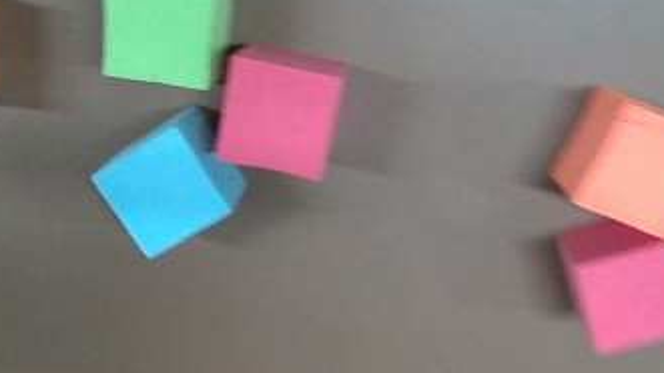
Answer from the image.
Operator: In the camera view, does sliding the pink block at x=630, y=279 away from the green block at x=167, y=13 mean moving it left or right?
Robot: right
Operator: Ranking the objects by how close they appear to the image's bottom edge, closest first, does the pink block at x=630, y=279 rank above the light blue block at x=167, y=185?
Robot: yes
Operator: If the light blue block at x=167, y=185 and the pink block at x=630, y=279 exchange spots in this image, where does the pink block at x=630, y=279 sit relative to the light blue block at x=167, y=185, right or left?
Robot: left
Operator: Which half of a mirrored copy of this photo contains the light blue block at x=167, y=185, left or right?
Robot: right
